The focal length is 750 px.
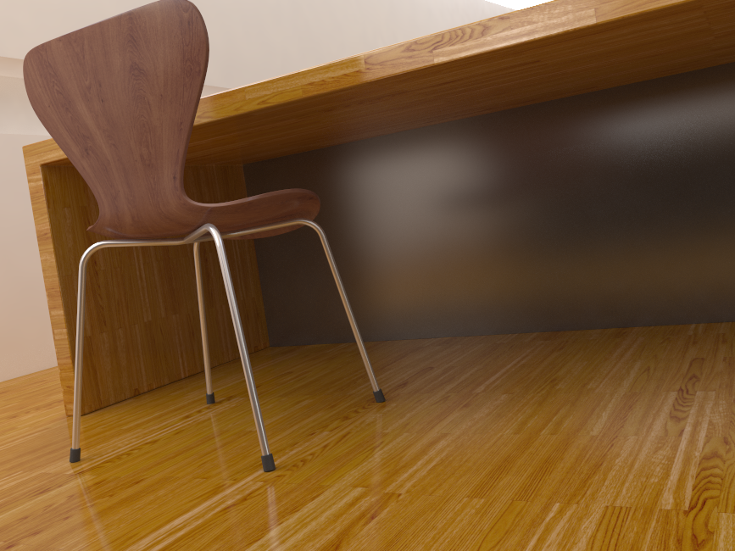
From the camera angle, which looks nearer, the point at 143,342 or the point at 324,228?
the point at 143,342

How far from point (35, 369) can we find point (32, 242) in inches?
16.6

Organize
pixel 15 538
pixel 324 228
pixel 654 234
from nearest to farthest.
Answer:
pixel 15 538 → pixel 654 234 → pixel 324 228

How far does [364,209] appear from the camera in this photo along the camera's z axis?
6.78ft

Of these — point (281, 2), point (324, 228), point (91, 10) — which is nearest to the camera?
point (324, 228)

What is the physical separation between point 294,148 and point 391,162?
0.26 m

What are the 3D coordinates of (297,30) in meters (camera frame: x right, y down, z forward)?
(-0.39, -1.35, 4.10)

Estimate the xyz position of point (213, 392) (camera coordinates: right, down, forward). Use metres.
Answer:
(-0.35, 0.27, 1.71)

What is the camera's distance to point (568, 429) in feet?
3.56

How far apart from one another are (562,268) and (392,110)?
593 millimetres

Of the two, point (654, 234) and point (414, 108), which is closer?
point (414, 108)

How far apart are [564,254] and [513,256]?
0.41 ft

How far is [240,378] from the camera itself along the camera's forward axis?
1831mm

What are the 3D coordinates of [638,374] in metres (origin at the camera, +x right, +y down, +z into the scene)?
(0.48, 0.17, 1.34)

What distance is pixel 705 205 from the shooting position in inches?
66.0

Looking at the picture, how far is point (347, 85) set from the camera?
4.05 feet

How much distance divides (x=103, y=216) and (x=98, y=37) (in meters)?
0.28

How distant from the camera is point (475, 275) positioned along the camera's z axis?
76.6 inches

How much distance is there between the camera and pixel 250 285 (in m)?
2.22

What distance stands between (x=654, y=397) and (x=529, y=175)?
2.61ft

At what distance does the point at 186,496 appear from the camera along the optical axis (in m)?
1.02

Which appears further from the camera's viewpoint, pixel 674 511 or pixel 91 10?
pixel 91 10

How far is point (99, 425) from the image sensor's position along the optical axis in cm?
153
